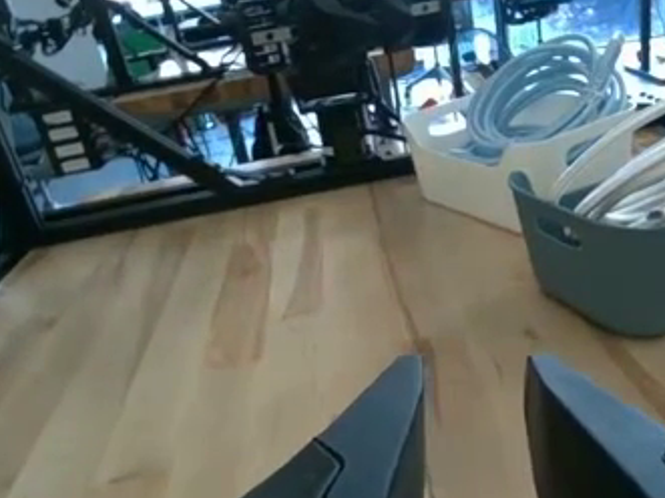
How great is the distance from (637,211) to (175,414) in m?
0.292

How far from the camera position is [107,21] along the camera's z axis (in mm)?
2207

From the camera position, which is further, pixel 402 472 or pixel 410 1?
pixel 410 1

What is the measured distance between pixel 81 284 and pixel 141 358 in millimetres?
189

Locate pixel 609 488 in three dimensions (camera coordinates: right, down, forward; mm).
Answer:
(32, 28, 71)

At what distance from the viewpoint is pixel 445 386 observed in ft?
1.205

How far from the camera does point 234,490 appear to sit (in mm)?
330

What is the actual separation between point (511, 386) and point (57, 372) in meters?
0.319

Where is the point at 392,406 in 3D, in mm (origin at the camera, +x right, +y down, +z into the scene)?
(8, 21, 85)

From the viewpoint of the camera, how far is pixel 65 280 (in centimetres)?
65.4

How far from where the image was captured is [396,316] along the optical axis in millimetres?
453

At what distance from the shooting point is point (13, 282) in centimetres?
67.7

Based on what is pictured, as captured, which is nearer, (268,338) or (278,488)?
(278,488)

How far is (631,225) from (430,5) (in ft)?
1.048

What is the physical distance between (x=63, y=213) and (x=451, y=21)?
485 mm

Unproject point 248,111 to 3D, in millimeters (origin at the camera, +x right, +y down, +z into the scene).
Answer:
(-213, -357, 1776)

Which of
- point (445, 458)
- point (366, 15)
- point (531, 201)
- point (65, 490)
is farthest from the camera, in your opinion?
point (366, 15)

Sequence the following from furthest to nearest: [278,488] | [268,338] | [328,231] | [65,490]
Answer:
1. [328,231]
2. [268,338]
3. [65,490]
4. [278,488]

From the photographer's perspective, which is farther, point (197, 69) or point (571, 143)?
point (197, 69)

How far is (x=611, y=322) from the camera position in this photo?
0.368 meters

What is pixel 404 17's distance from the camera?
1.762 feet

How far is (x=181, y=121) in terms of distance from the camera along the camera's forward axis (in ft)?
5.729

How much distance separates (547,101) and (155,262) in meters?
0.402
